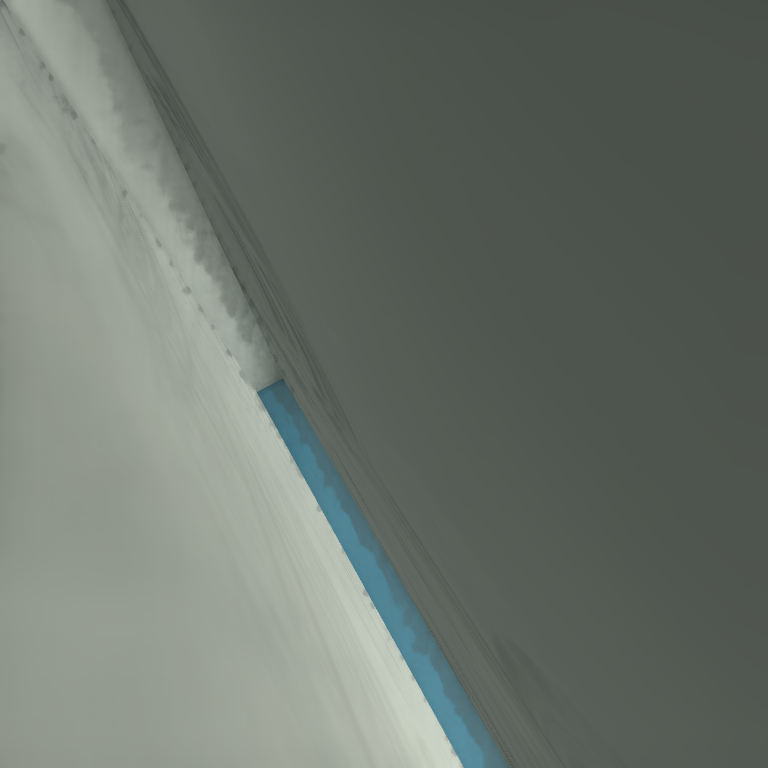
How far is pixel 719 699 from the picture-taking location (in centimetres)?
18.1

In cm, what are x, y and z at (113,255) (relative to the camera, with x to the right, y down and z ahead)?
(-27.3, -13.0, 47.5)

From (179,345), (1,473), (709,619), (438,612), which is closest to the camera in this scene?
(1,473)

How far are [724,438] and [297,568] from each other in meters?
0.483

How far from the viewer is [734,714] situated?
0.580ft

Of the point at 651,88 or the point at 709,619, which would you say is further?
the point at 709,619

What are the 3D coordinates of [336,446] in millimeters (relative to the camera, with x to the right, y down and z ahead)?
(-147, 193, 1455)

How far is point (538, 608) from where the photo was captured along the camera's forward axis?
343 millimetres

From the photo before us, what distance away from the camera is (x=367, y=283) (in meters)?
0.316

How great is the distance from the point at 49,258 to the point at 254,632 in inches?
9.24

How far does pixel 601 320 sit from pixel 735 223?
4.7 centimetres

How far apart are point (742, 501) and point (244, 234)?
810 mm

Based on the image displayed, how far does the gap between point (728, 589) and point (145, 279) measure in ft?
2.166

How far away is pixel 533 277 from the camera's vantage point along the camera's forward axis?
152 millimetres

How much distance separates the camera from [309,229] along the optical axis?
383 millimetres

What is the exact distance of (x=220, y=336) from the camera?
194.7 centimetres

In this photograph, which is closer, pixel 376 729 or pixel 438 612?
pixel 376 729

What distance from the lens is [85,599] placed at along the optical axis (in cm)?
12.7

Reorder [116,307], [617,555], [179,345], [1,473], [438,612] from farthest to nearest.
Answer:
1. [438,612]
2. [179,345]
3. [116,307]
4. [617,555]
5. [1,473]

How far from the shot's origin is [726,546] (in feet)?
0.443

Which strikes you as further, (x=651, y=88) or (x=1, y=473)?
(x=1, y=473)

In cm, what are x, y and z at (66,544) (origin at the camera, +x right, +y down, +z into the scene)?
(-8.9, 4.5, 13.2)

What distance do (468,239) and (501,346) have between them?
0.046 meters
